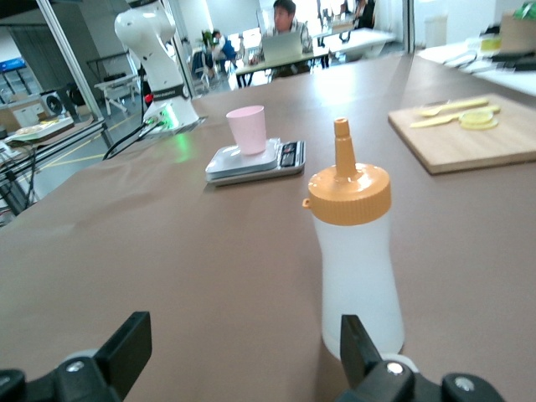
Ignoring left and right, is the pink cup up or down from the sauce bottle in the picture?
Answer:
up
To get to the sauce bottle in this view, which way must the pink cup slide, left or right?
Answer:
right
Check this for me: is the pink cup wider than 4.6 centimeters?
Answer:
Yes
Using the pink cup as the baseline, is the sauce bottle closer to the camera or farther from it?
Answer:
closer
